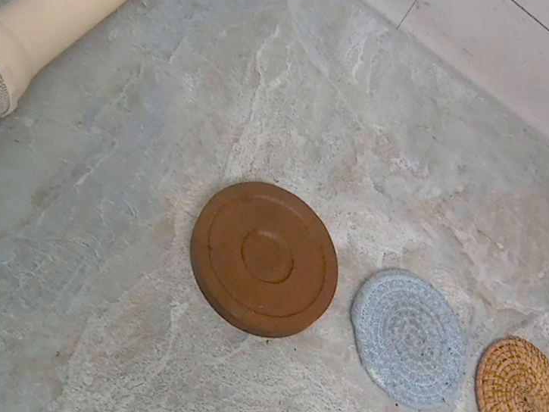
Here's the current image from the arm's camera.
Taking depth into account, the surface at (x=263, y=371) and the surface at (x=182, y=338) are 0.056 meters apart.
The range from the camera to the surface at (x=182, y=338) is 0.316 meters.
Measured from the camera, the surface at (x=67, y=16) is 0.369 meters away.
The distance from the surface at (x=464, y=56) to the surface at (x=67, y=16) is 0.413 meters.
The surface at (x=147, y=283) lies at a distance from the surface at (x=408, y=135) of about 0.287 meters.
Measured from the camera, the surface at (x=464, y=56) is 0.594 meters away.
